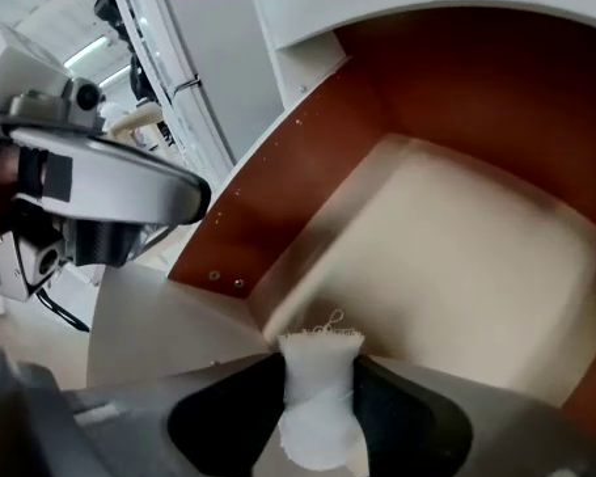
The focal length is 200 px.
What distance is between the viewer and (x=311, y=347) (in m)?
0.090

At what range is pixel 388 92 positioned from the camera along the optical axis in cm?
15.8

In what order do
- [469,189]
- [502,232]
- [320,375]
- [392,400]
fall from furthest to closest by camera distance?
[469,189] > [502,232] > [320,375] > [392,400]

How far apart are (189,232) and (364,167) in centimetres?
18.7

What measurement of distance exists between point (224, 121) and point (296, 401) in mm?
559

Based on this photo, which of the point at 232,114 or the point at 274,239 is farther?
the point at 232,114

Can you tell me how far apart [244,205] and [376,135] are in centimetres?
16.1

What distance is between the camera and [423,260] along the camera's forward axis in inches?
5.42

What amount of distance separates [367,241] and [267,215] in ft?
0.316

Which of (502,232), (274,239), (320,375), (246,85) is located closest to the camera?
(320,375)

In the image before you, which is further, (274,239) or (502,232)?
(274,239)

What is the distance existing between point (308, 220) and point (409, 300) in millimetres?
131

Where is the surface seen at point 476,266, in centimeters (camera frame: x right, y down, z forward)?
(13.0, 1.8, 11.1)

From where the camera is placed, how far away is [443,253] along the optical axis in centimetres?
13.0

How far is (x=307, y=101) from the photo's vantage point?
6.08 inches

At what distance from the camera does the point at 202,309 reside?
0.548 ft

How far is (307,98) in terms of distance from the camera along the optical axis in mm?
153

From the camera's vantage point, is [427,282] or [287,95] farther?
[287,95]

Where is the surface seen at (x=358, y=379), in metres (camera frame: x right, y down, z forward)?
(0.028, 0.068, 0.079)

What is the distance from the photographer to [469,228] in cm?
12.4

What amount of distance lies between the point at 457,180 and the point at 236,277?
236mm

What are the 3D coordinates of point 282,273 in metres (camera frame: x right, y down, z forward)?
(-0.017, 0.038, 0.214)

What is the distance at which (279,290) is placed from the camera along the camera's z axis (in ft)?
0.679
